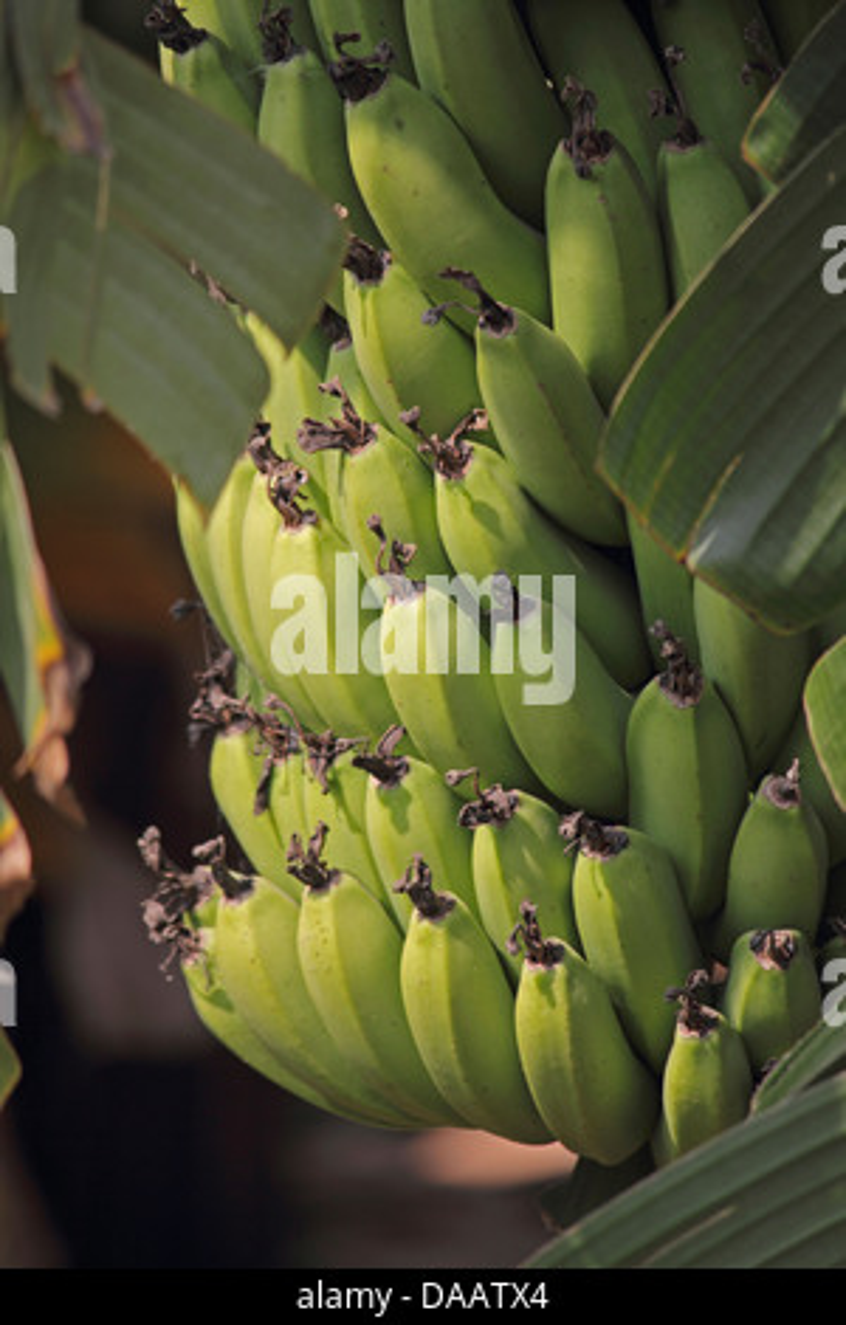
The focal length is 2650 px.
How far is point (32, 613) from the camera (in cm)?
72.4
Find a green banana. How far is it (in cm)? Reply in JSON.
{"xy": [602, 252], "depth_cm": 94.7}
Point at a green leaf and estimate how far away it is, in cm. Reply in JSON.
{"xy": [215, 195], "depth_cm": 74.6}
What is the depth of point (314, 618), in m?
1.010
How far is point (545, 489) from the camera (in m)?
0.965
